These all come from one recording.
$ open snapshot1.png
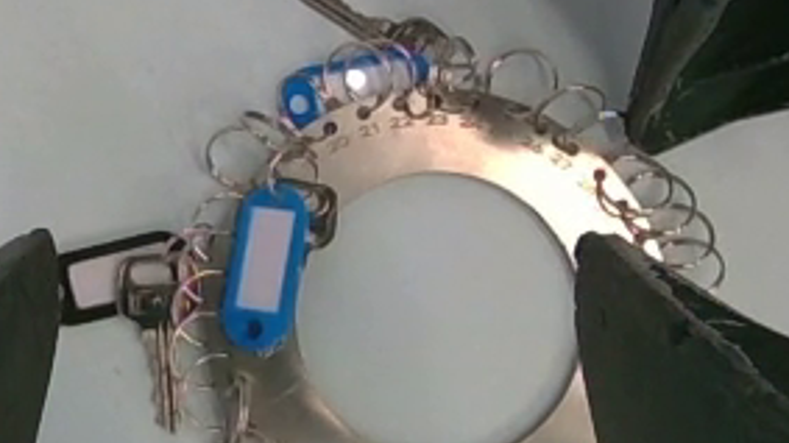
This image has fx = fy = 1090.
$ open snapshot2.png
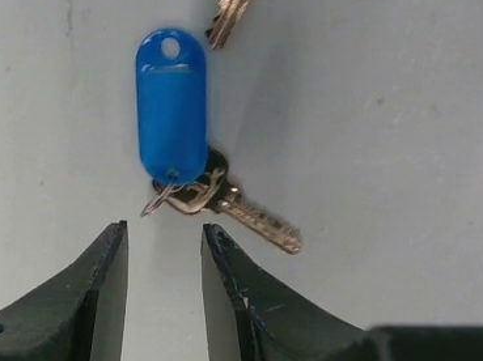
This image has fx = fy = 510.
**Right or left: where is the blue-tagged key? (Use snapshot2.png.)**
left

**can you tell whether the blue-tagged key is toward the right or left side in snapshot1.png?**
left

